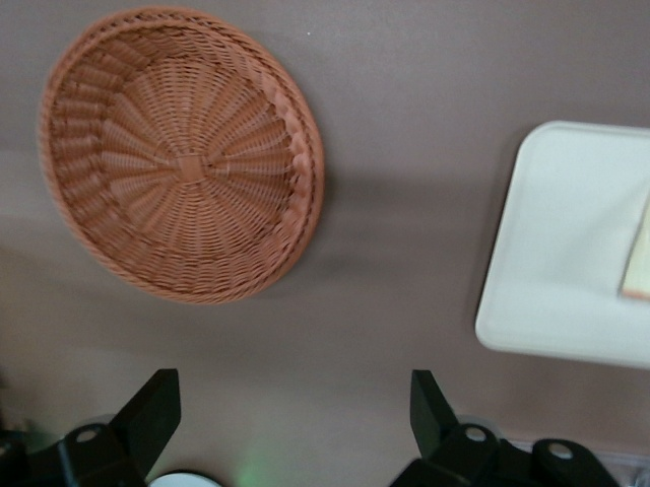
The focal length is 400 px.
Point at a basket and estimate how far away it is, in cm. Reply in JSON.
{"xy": [181, 147], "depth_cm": 42.9}
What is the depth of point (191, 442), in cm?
59.4
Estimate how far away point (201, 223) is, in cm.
45.5
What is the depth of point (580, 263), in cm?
44.4
